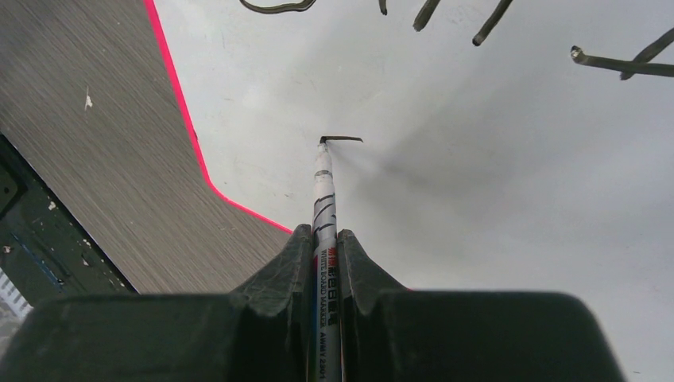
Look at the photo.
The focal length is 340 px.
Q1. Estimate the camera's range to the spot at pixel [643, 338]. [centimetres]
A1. Close to 18.8 centimetres.

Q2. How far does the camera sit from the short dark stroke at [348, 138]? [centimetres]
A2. About 17.3 centimetres.

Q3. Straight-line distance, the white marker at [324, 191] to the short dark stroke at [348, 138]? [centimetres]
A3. Somewhere around 3.8 centimetres.

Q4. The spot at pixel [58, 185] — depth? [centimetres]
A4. Looks like 35.5 centimetres.

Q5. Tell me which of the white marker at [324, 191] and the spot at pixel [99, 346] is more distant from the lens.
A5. My answer is the white marker at [324, 191].

